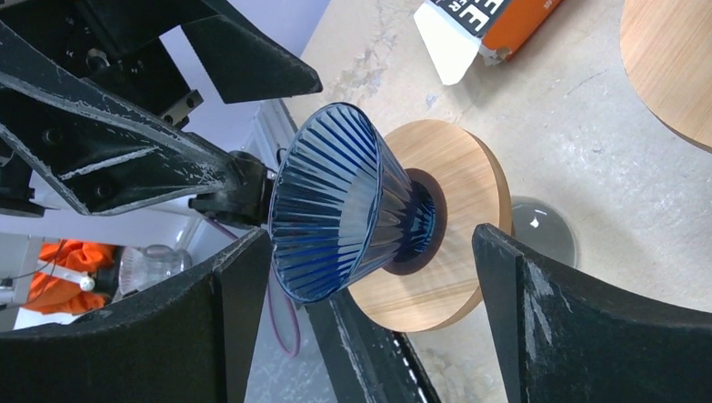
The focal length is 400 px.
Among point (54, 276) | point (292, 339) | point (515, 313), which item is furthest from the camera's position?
point (54, 276)

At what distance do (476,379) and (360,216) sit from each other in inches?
7.52

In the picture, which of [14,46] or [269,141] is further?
[269,141]

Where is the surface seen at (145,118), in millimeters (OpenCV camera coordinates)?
(-82, -32, 156)

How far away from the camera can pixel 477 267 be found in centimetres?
14.5

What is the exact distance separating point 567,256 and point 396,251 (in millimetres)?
162

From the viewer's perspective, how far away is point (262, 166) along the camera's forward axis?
496 millimetres

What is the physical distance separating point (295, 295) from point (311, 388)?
1.107 ft

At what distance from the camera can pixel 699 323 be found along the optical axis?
59 millimetres

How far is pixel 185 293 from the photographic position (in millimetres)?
92

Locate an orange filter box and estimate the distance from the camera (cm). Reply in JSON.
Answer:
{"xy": [496, 0], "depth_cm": 31.6}

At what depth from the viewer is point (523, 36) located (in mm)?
328

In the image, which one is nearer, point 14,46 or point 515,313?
point 515,313

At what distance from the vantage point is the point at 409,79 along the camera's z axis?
0.458 m

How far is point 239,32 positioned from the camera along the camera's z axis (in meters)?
0.211

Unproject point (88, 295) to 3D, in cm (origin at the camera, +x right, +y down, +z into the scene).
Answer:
(-87.4, 30.7, 130.9)

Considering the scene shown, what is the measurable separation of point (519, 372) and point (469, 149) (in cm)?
11.8

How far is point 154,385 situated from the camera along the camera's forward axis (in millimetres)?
74
